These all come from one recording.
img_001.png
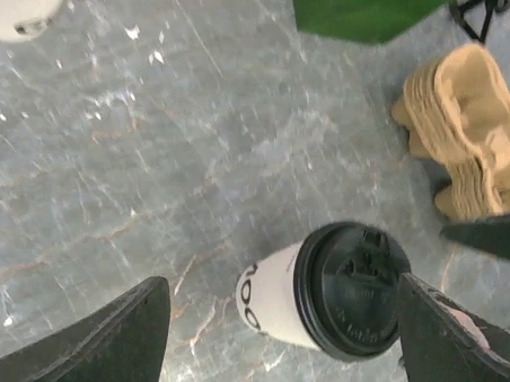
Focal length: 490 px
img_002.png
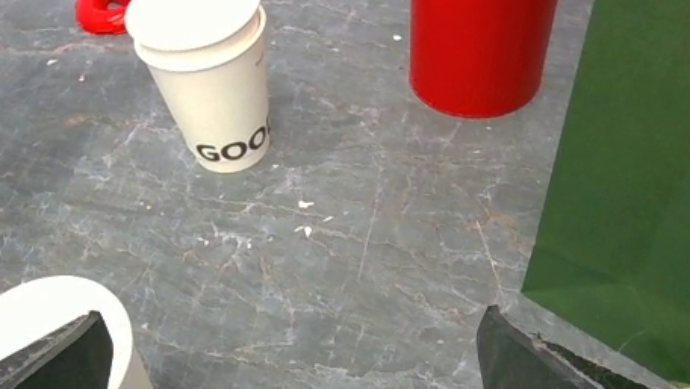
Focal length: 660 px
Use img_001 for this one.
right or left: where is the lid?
right
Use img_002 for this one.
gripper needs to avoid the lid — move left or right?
right
